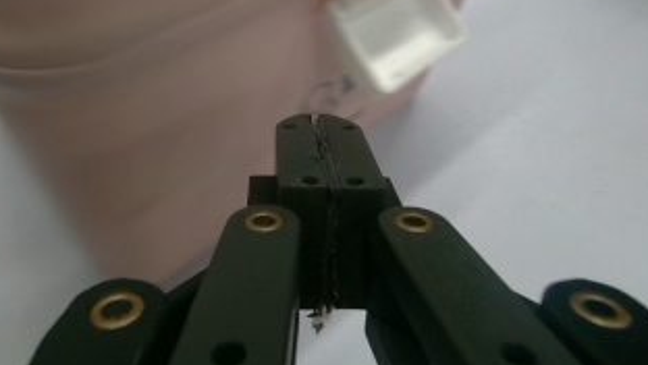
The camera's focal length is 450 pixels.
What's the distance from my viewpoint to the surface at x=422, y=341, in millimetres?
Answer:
It's roughly 64 mm from the lens.
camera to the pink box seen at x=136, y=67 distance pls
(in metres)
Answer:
0.102 m, roughly.
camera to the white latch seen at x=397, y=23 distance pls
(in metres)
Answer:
0.162 m from the camera.
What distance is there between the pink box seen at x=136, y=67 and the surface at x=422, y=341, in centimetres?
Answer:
Straight line: 8.5 cm.
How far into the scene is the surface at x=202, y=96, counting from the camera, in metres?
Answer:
I'd estimate 0.126 m.
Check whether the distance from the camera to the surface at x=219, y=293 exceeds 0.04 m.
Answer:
yes
